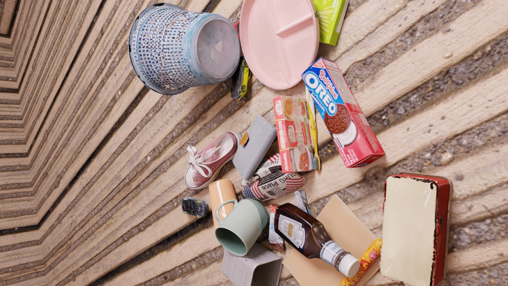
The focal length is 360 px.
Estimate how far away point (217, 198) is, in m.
0.863
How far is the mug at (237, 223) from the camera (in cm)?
80.8
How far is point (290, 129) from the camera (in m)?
0.722
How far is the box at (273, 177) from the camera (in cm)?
80.7
